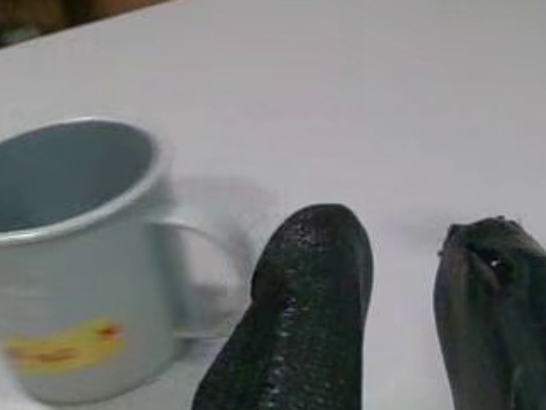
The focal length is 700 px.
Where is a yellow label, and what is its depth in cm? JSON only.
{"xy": [61, 348], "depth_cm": 24.1}
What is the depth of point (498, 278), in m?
0.077
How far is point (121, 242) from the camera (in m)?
0.232
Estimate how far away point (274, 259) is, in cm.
8.6
